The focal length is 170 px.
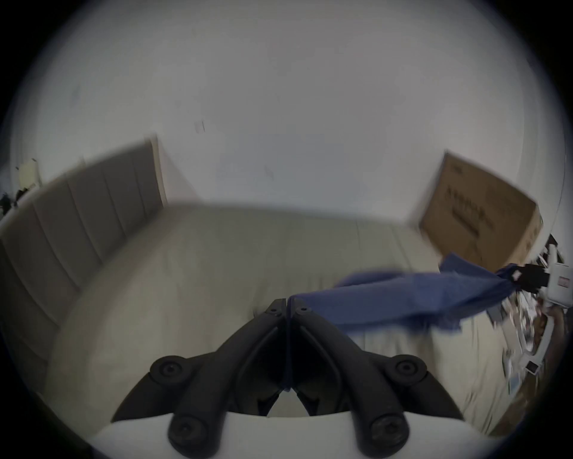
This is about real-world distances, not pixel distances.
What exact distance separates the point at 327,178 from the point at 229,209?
46.9 cm

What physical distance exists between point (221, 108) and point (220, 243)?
1.827 ft

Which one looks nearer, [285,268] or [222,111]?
[285,268]

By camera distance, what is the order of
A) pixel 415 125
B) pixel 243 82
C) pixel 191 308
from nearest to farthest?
pixel 191 308, pixel 243 82, pixel 415 125

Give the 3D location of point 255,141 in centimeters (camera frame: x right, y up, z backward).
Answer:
(-13.2, 37.7, -65.3)

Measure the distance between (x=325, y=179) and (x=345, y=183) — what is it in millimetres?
101

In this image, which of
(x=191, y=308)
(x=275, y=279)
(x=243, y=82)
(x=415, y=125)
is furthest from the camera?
(x=415, y=125)

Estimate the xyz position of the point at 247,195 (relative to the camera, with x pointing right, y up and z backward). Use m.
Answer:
(-0.188, 0.166, -0.794)

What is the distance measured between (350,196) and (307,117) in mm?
421

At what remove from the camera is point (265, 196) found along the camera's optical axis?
798mm

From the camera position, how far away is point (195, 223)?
2.011 ft

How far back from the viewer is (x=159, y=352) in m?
0.218

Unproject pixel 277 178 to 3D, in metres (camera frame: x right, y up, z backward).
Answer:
(-0.044, 0.236, -0.748)

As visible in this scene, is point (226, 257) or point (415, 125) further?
point (415, 125)

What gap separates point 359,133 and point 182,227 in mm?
827

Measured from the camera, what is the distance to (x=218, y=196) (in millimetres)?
794

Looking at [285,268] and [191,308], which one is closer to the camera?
[191,308]

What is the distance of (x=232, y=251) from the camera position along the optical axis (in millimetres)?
506

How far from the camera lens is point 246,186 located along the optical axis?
30.22 inches

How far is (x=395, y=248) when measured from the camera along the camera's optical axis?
1.974 ft

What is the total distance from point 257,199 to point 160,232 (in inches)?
18.31

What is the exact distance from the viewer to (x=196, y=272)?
0.415m

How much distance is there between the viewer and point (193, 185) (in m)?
0.755
